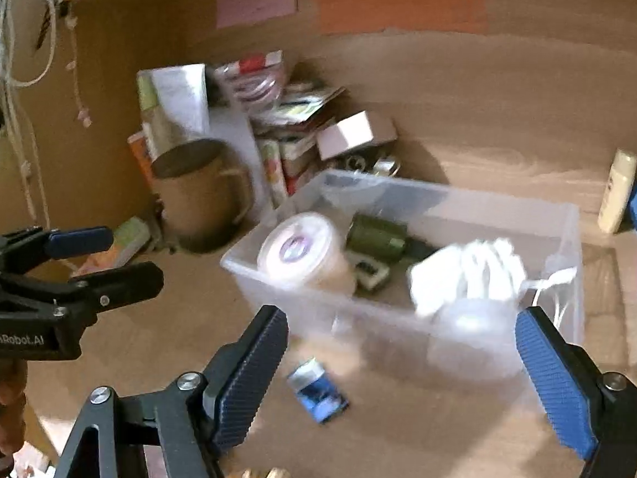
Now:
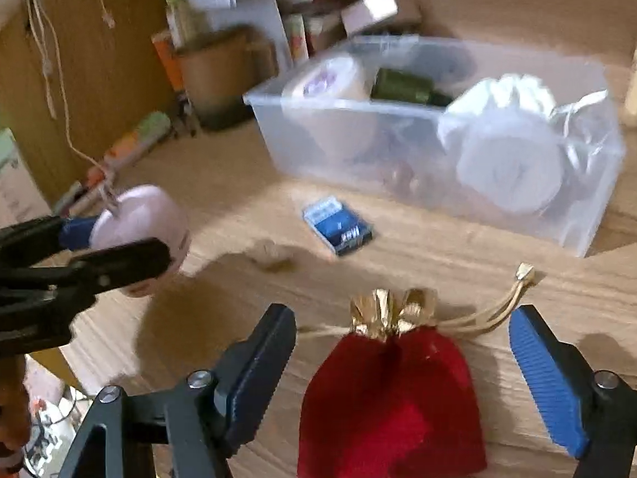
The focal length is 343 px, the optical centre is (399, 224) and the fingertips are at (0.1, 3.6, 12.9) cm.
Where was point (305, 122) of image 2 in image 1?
[283, 294]
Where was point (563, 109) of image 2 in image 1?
[533, 284]
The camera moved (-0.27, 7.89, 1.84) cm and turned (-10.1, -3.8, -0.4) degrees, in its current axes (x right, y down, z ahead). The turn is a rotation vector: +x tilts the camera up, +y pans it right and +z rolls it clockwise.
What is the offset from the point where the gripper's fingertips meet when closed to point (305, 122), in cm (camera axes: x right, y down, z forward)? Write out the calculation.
In image 1: (283, 294)
Lens distortion: too large to triangulate
Estimated depth ~ 22.4 cm
Right of the camera ~ -6.5 cm
Down from the camera ~ -7.0 cm
From the fingertips = (right, down, depth) - fingertips = (-6.5, -7.0, 22.4) - (0.1, 3.6, 12.9) = (-6.6, -10.6, 9.5) cm
Between the fingers? no
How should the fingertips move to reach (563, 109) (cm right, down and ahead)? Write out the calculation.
In image 1: (533, 284)
Lens distortion: too large to triangulate
Estimated depth ~ 19.6 cm
Right of the camera ~ 10.7 cm
Down from the camera ~ -7.5 cm
From the fingertips = (right, down, depth) - fingertips = (10.7, -7.5, 19.6) - (0.1, 3.6, 12.9) = (10.6, -11.1, 6.7) cm
Between the fingers? no
